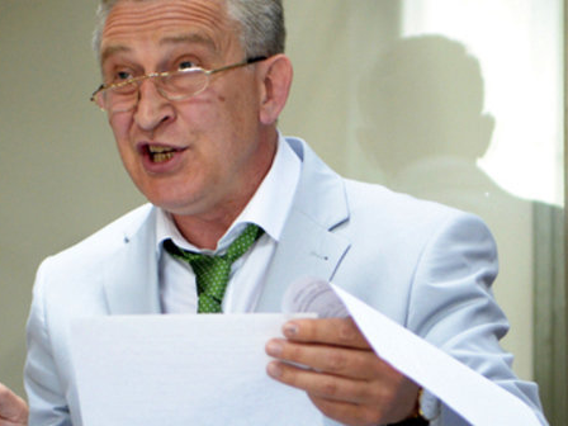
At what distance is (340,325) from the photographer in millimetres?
1885

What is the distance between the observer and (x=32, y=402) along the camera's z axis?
3.24 m

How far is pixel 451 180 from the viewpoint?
5.27m

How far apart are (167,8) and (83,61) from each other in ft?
8.62

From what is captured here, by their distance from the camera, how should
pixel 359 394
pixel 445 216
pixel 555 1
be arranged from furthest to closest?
1. pixel 555 1
2. pixel 445 216
3. pixel 359 394

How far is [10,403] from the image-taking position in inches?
112

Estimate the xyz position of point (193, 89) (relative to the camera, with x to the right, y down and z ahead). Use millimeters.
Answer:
(-137, -186, 2807)

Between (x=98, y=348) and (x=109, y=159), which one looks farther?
(x=109, y=159)

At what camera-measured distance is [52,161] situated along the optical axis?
5400mm

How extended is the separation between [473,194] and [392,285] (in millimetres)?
2469

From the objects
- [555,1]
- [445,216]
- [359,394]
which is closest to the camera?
[359,394]

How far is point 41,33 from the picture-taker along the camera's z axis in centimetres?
538

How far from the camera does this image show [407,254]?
2837 mm

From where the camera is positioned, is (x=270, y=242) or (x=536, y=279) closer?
(x=270, y=242)

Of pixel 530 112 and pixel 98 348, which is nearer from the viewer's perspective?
pixel 98 348

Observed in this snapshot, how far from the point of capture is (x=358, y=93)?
208 inches

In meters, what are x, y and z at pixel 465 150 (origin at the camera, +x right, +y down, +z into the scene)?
(0.51, -0.18, 5.22)

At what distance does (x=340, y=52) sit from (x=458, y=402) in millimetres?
3585

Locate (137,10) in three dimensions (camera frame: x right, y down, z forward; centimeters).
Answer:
(-22, -31, 281)

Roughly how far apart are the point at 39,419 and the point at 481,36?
2.38m

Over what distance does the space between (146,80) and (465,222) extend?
21.2 inches

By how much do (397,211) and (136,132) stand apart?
47 centimetres

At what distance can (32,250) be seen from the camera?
5.44 meters
